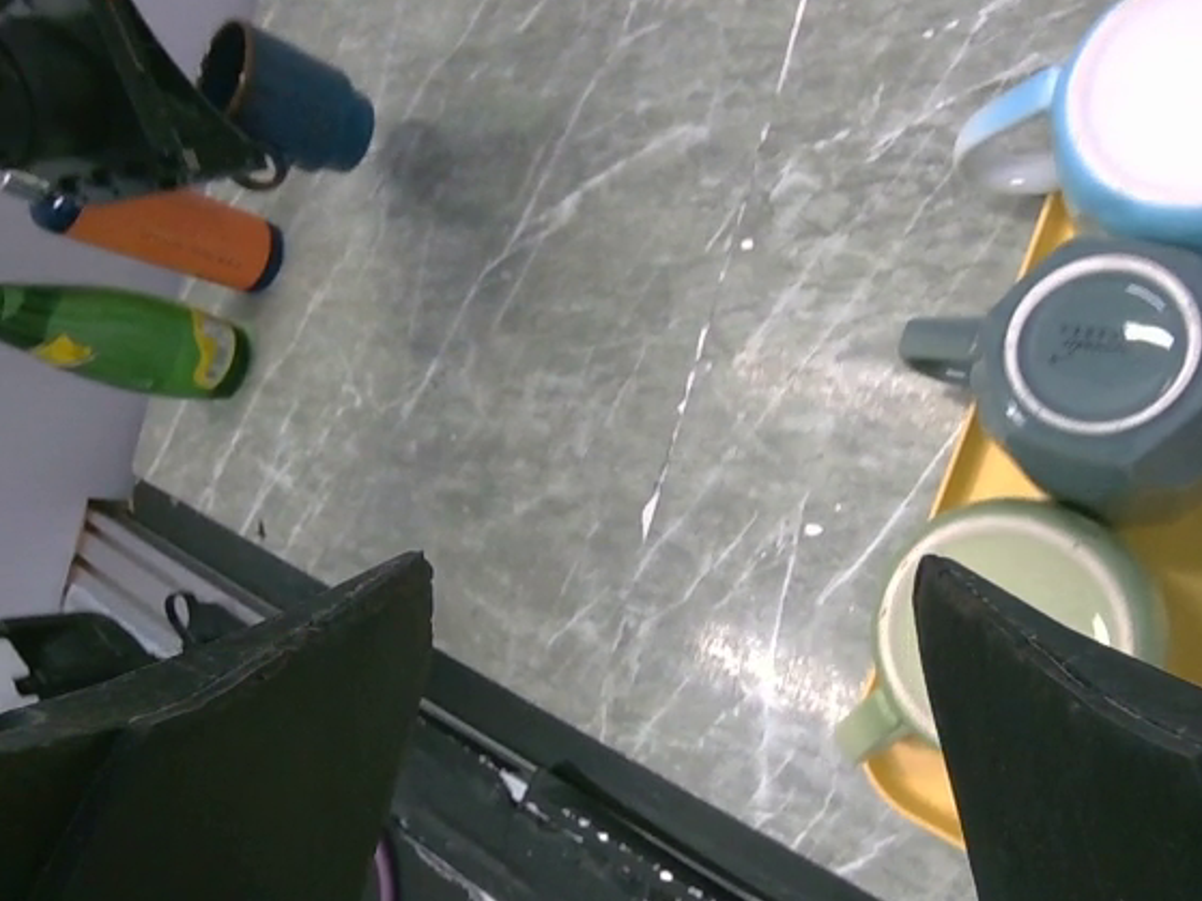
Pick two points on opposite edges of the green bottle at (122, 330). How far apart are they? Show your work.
True size ≈ 6.1 cm
Opposite edges: (111, 383), (131, 293)
Apparent size = √((131 - 111)² + (383 - 293)²) = 92 px
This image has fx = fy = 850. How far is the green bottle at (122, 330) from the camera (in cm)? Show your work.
Distance from the camera = focal length · true size / apparent size = 850 · 6.1 / 92 = 56.4 cm
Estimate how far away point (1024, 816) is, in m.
0.098
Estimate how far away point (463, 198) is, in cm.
51.7
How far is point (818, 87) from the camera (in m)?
0.400
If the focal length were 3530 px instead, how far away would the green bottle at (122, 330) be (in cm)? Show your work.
Distance from the camera = focal length · true size / apparent size = 3530 · 6.1 / 92 = 234.1 cm
